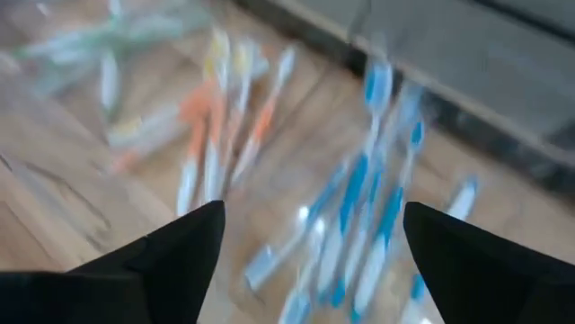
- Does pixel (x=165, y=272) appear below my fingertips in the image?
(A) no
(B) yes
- B
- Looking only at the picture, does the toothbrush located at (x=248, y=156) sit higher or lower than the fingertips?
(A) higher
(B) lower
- A
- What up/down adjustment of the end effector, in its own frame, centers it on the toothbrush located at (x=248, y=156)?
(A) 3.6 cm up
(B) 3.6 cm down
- B
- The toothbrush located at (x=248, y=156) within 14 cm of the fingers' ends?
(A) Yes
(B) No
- B
